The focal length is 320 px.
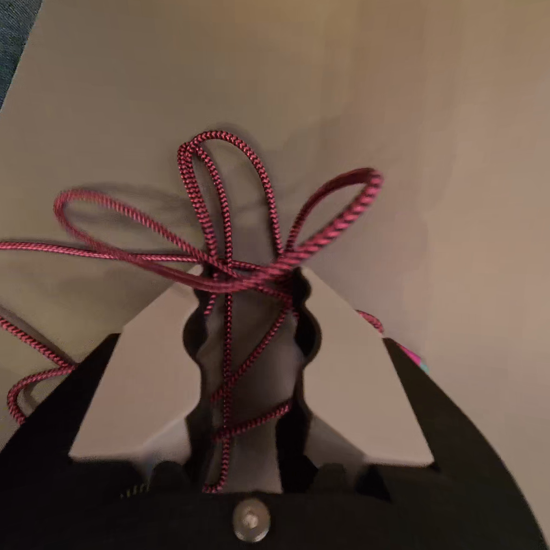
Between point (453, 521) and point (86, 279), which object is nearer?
point (453, 521)

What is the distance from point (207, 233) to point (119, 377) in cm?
8.7

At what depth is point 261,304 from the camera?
15.4 cm

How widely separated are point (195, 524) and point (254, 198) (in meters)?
0.138

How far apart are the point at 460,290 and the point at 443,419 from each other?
110mm

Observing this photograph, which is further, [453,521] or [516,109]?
[516,109]

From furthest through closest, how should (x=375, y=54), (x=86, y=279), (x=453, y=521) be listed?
(x=375, y=54) > (x=86, y=279) > (x=453, y=521)

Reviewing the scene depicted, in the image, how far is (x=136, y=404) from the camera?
0.067 m

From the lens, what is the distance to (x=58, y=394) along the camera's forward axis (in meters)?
0.068

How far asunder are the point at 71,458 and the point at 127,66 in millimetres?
179

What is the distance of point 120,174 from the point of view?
6.13 inches

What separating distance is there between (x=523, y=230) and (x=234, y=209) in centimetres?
14.3

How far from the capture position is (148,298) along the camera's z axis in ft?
0.490

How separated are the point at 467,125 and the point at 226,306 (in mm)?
150

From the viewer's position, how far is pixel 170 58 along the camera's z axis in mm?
165

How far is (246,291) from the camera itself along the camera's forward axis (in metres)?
0.154

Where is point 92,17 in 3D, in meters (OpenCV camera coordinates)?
(-0.092, -0.127, 0.164)

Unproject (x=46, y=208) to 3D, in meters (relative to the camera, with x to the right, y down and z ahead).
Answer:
(-0.113, -0.032, 0.150)

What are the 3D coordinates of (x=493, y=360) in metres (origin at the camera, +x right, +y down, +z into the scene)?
(0.105, 0.043, 0.161)

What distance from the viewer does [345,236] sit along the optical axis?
162 mm

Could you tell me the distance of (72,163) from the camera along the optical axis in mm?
154

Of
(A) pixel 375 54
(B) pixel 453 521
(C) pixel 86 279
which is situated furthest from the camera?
(A) pixel 375 54
